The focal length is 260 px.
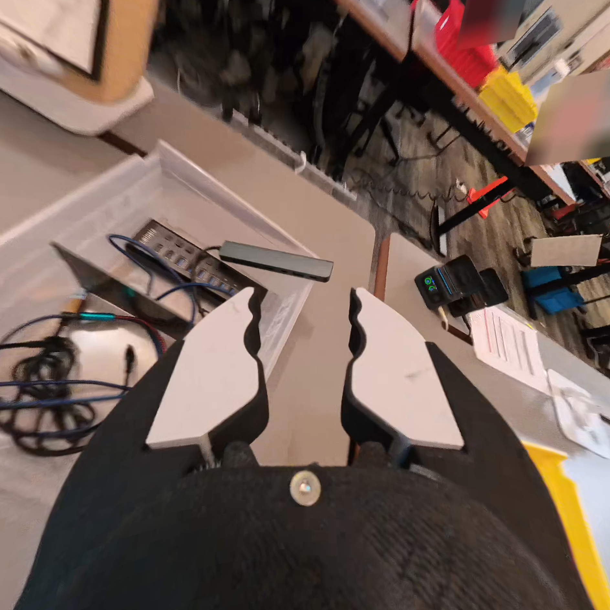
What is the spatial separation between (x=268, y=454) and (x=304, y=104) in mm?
2170

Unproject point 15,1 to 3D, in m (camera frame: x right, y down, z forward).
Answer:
(-0.243, -0.255, 0.220)

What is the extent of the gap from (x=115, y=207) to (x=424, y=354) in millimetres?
303

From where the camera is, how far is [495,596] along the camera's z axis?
3.8 cm

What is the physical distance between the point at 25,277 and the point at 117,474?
0.243 meters

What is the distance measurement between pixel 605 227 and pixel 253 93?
10.513 feet

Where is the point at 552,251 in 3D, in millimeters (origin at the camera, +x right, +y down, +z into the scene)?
(2292, -498, 2418)

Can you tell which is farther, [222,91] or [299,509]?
[222,91]

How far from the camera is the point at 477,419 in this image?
2.63 inches

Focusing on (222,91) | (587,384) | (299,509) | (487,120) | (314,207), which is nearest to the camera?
(299,509)

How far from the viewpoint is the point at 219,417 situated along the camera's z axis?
0.067m

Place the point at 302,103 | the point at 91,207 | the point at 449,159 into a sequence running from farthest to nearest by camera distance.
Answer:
the point at 449,159 → the point at 302,103 → the point at 91,207

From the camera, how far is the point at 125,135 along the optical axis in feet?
1.199

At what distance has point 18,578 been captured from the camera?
19.0 cm

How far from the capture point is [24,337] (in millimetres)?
239

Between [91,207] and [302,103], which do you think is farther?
[302,103]

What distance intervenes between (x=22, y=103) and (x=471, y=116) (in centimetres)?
178.2

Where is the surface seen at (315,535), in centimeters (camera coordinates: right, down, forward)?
(0.2, 3.9, 4.4)

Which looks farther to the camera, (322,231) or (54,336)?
(322,231)

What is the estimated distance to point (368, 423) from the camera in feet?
0.224

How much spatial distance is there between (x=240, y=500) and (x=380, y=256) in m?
0.556

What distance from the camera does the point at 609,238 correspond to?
2.235 metres

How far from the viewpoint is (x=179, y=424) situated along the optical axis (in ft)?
0.213
